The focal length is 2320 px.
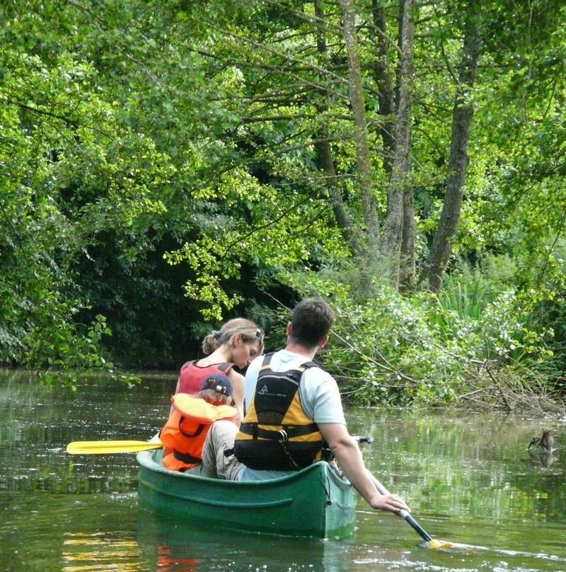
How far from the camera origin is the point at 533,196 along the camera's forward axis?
26.5m

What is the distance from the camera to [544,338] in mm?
37812

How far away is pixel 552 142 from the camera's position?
2416 centimetres

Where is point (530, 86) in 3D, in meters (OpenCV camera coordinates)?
(2.18, -1.75, 20.41)

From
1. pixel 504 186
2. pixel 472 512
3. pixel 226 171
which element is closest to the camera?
pixel 472 512

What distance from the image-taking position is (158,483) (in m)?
16.2

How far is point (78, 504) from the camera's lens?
16.7 metres

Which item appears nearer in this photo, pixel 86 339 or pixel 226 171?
pixel 86 339

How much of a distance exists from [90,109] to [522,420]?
27.9ft

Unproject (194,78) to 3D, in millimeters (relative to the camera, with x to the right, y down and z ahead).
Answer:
(-707, -1667, 18609)

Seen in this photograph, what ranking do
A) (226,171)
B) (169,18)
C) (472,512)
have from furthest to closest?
(226,171)
(169,18)
(472,512)

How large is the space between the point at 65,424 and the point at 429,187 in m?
16.5

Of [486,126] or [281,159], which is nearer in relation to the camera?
[486,126]

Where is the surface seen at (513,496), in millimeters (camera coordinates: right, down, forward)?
(1875, 1714, 18875)

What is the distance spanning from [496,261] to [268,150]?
4.83m

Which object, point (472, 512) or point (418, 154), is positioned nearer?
point (472, 512)

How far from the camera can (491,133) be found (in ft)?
83.5

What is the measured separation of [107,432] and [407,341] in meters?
9.13

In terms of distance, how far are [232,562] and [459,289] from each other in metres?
26.0

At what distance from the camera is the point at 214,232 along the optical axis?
4550cm

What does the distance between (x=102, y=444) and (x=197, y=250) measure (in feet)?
90.0

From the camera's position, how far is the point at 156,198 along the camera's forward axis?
3928cm

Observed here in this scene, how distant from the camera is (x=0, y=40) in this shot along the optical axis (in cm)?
1769
